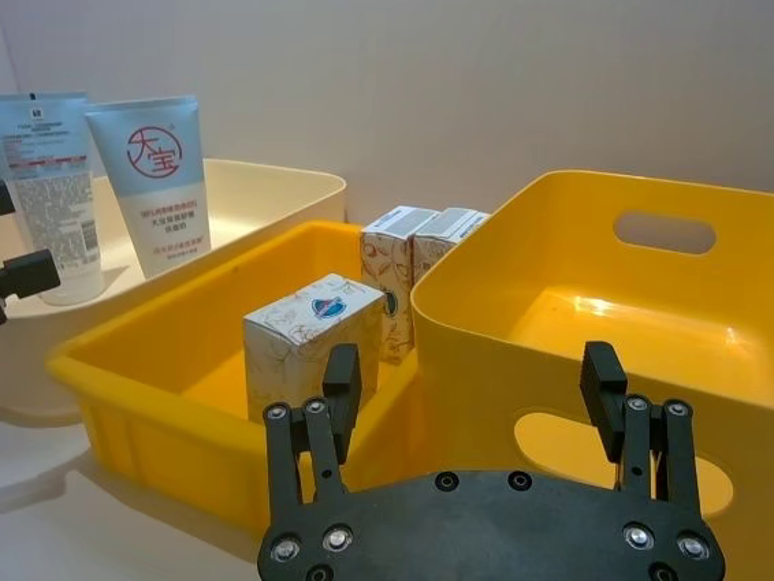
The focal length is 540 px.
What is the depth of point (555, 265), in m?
0.482
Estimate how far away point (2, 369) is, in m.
0.303
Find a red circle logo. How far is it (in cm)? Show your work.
Pixel: (153, 146)
Endpoints: (154, 126), (154, 177)
Size in the image = 177 - 126 = 51 px
True size ≈ 3.7 cm
Depth = focal length · true size / size in the image = 540 · 3.7 / 51 = 39.2 cm
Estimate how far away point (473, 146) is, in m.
0.510
